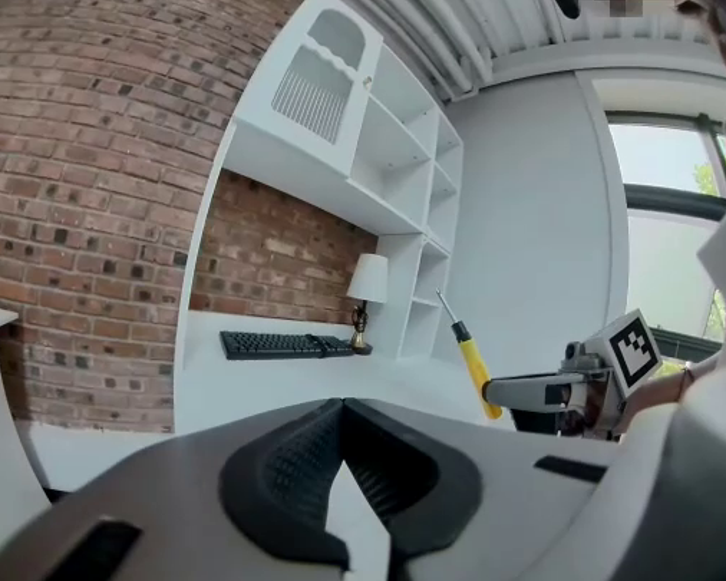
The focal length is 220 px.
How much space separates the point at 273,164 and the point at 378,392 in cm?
63.7

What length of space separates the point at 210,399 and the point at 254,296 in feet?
1.494

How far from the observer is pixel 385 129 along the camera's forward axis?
68.5 cm

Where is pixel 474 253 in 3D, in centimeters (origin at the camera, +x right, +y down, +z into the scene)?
(63.1, -21.1, 117.4)

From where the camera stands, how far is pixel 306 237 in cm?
80.3

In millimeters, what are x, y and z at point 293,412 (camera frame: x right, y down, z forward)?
(-31, 56, 88)

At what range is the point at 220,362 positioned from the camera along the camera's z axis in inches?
16.90

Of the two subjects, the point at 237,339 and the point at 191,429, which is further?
the point at 237,339

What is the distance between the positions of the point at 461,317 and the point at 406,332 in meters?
0.338

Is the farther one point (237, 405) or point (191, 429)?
point (237, 405)

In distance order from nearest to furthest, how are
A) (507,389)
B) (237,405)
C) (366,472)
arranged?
1. (366,472)
2. (507,389)
3. (237,405)

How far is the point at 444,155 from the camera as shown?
1065 millimetres

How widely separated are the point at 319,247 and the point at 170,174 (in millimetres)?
578

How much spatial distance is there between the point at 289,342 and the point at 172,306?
0.380 metres

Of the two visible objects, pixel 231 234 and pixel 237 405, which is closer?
pixel 237 405

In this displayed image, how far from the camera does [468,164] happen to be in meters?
1.264

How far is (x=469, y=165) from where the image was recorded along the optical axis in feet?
4.131

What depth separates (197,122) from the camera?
0.460 meters

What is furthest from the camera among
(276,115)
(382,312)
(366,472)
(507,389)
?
(382,312)

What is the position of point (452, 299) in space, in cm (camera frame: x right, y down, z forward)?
(51.2, 4.8, 121.0)

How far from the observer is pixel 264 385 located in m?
0.398

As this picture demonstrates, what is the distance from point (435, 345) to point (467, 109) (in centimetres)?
170.9

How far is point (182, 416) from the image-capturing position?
0.726ft
